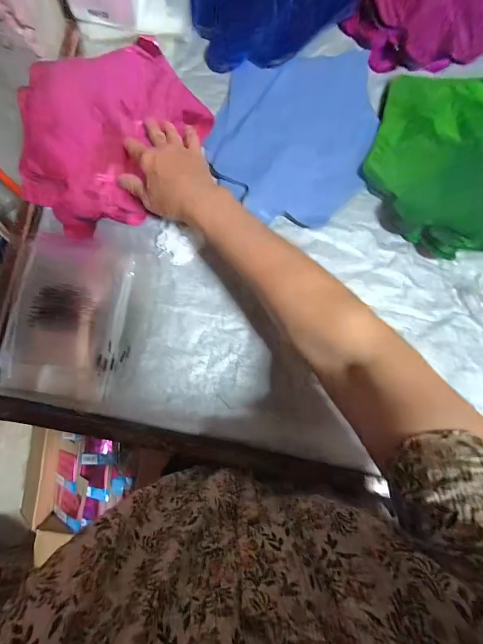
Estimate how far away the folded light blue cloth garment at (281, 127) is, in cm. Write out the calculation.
Opposite edges: (303, 56), (303, 227)
True size ≈ 23.1 cm
Apparent size = 227 - 56 = 171 px
Focal length ≈ 310 px
Distance from the camera = focal length · true size / apparent size = 310 · 23.1 / 171 = 41.9 cm
